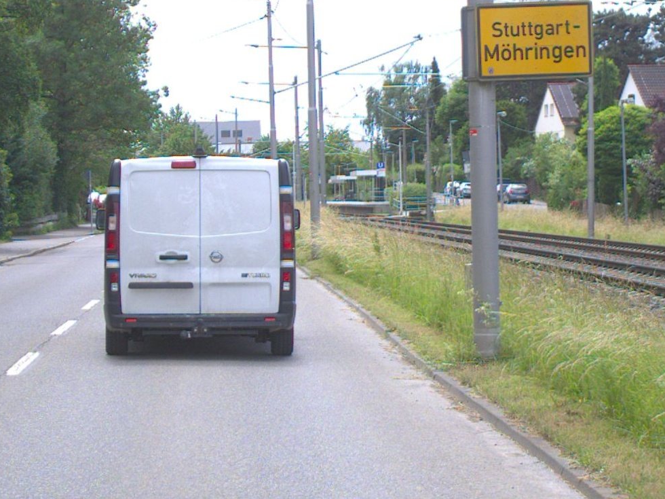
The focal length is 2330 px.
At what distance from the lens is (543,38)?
19.9 meters

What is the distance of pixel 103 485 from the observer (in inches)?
492

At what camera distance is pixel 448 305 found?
91.8 feet

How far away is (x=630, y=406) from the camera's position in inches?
576

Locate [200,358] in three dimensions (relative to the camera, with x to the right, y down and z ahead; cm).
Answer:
(-125, 103, 2203)

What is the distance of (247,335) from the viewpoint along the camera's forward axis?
70.0 feet

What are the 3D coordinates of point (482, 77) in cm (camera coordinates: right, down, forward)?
(129, -147, 2007)

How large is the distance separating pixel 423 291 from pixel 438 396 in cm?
1340

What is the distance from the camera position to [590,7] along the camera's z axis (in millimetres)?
19923

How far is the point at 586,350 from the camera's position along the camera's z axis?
16517 mm

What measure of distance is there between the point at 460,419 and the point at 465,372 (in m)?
3.43

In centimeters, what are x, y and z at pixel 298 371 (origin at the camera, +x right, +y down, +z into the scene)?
(-31, 109, 2094)

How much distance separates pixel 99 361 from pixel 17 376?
1852mm

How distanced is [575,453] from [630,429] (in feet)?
1.88

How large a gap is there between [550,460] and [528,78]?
263 inches

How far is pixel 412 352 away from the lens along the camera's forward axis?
78.4ft

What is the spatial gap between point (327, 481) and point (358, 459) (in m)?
0.99

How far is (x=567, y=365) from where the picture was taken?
1739cm
